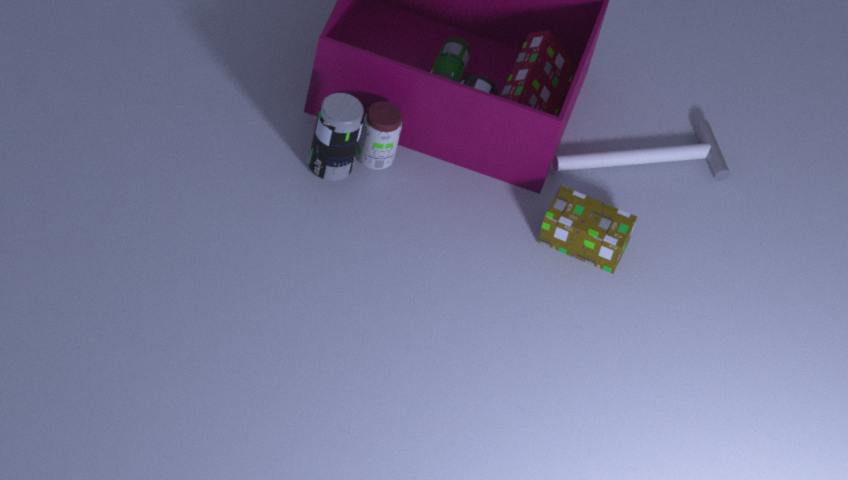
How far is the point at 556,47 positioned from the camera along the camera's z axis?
4838 mm

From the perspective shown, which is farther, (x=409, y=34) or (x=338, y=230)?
(x=409, y=34)

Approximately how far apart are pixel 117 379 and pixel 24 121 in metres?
0.520

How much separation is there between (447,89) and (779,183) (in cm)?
59.7

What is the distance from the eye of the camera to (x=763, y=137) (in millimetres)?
4930

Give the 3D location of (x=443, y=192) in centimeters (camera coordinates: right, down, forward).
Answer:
(3.1, -7.5, 472.7)

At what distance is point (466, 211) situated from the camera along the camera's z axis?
470.9 centimetres

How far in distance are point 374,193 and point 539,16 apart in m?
0.441

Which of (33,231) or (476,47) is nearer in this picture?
(33,231)

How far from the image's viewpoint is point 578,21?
4878 mm

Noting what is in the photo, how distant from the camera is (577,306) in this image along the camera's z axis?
15.157 feet

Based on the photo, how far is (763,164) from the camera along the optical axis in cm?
489.0

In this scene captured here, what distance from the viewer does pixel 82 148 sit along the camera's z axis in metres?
4.656

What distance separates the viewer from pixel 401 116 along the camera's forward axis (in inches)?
184.08

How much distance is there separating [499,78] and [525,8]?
12.2 cm

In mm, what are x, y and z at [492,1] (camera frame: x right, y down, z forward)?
(112, -390, 4903)
